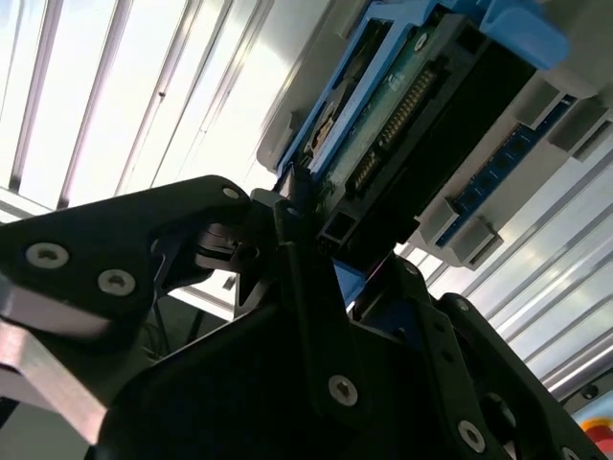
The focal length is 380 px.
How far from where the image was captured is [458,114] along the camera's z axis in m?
0.10

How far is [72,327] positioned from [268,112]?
24.5cm

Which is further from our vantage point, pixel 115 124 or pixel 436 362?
pixel 115 124

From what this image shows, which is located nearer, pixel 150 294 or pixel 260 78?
pixel 150 294

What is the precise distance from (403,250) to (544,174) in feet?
0.41

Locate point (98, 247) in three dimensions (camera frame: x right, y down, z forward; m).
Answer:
(-0.039, 0.004, 0.072)

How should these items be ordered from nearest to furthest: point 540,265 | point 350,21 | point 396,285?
point 396,285
point 350,21
point 540,265

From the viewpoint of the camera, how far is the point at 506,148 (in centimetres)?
27.7

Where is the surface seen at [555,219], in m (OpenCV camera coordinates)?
(0.215, -0.007, 0.323)

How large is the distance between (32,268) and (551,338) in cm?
46.1

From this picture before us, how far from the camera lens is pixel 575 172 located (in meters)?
0.30

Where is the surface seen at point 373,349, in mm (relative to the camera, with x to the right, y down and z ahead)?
(16, 27, 86)

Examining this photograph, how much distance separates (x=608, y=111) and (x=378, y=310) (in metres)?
0.24

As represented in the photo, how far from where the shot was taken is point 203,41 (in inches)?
10.26

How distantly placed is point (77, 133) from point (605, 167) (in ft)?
1.37

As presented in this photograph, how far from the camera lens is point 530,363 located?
411 millimetres

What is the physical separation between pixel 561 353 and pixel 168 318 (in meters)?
1.36

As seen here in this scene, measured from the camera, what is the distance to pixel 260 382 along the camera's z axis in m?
0.07

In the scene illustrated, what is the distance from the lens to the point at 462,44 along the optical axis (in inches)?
3.57

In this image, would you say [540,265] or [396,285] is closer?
[396,285]

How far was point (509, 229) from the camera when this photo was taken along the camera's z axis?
1.080 feet

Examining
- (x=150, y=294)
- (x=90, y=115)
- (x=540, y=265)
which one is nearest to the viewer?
(x=150, y=294)

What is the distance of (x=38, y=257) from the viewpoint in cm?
6.4
